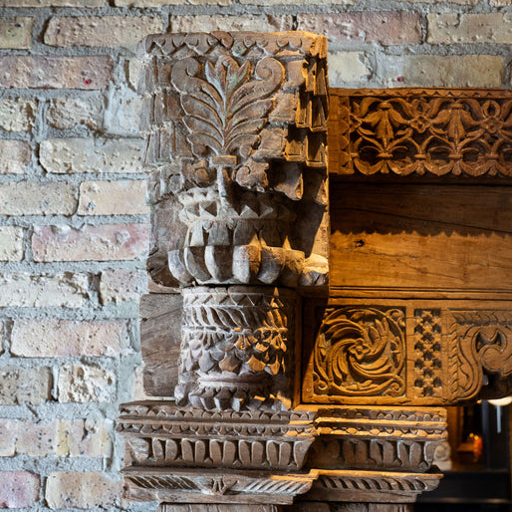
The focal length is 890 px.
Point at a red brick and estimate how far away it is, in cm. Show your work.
Position in the image: (366, 26)
Endpoints: (298, 23), (420, 29)
Apparent size = √((420 - 298)² + (29 - 23)²) = 122 px
Actual size ≈ 19.9 cm
Depth = focal length · actual size / apparent size = 890 · 19.9 / 122 = 145.2 cm
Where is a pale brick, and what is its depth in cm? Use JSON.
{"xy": [27, 290], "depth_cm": 140.4}
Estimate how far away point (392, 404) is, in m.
1.277
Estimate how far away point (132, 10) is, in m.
1.474
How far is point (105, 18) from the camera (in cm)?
147.4
